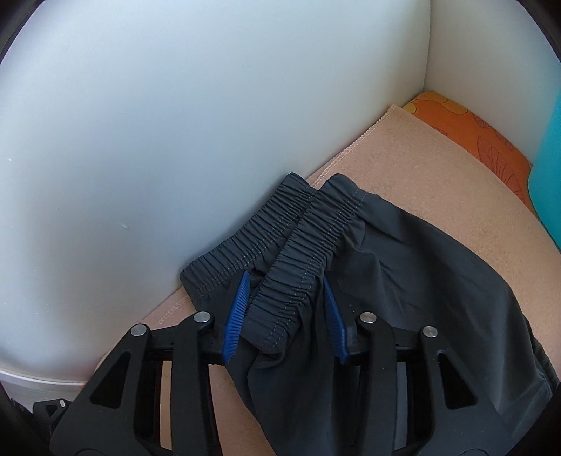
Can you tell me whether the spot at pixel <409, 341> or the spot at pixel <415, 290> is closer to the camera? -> The spot at pixel <409, 341>, by the look of it.
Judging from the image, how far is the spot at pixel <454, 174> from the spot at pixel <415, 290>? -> That's roughly 10.7 cm.
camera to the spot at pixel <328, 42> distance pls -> Somewhere near 9.9 cm.
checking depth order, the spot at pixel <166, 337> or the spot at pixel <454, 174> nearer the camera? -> The spot at pixel <166, 337> sits closer.
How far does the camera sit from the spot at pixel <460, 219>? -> 11.9 cm, roughly.
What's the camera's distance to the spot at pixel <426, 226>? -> It's 11.8 cm away.
